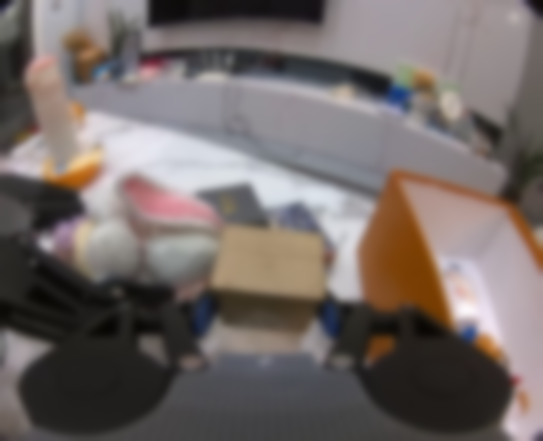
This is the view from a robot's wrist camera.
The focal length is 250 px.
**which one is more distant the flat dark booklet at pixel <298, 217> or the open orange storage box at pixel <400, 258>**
flat dark booklet

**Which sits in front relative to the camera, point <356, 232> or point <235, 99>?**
point <356, 232>

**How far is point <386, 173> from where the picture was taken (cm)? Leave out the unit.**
121.8

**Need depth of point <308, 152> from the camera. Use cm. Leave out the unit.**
130.7

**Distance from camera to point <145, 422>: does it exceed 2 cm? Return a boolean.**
true

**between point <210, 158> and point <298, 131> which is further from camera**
point <298, 131>

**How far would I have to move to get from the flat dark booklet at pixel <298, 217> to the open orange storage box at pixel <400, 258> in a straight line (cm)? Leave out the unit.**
13.9

